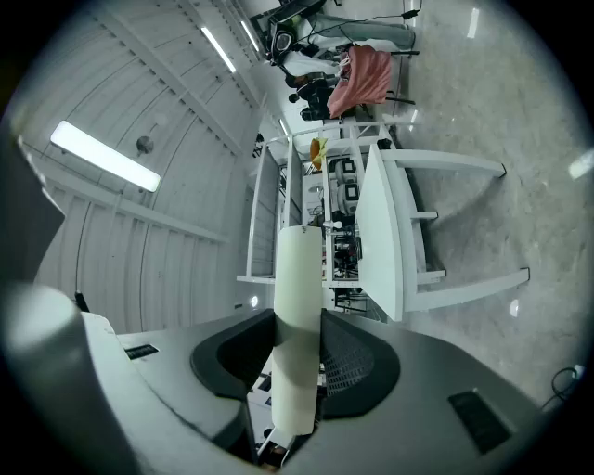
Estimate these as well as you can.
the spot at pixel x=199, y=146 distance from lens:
1.7 m
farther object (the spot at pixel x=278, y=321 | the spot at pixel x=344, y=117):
The spot at pixel x=344, y=117
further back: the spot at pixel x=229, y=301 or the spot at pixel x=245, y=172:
The spot at pixel x=245, y=172
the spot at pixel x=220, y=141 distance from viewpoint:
2.1 m
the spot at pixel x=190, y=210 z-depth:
1.7 m
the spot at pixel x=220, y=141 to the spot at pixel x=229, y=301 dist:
2.9 m
